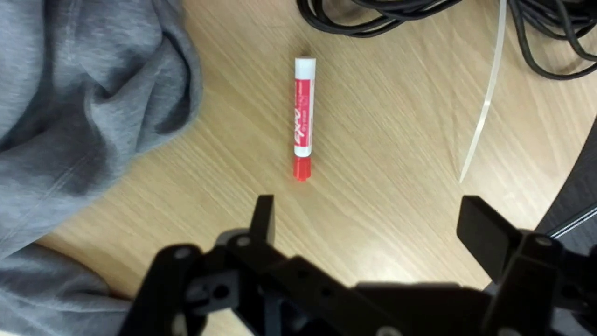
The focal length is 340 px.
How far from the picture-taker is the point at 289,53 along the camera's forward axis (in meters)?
0.307

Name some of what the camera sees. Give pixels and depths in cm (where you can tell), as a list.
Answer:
- light wood table (382, 154): 35.6 cm
- pale tie (487, 102)
- coiled black cable (387, 18)
- grey cloth (93, 93): 25.1 cm

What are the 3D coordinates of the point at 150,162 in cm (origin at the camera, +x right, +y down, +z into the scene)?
(-14.7, -0.6, 33.4)

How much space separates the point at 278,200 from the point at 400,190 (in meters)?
0.135

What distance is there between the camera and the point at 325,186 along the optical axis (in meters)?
0.364

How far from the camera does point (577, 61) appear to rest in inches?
13.25

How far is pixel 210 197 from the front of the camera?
355 millimetres

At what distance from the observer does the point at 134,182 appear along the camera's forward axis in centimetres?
34.0

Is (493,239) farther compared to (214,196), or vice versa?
(214,196)

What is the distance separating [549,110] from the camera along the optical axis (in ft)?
1.165

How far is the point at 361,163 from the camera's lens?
358 millimetres

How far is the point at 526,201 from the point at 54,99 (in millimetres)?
481

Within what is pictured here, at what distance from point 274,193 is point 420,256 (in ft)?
0.651

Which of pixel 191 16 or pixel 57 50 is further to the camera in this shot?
pixel 191 16

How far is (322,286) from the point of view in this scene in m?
0.087

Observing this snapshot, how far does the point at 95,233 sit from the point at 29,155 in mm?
132

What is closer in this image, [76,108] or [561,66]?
[76,108]

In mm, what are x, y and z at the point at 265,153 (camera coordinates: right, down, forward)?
(-36, -15, 342)
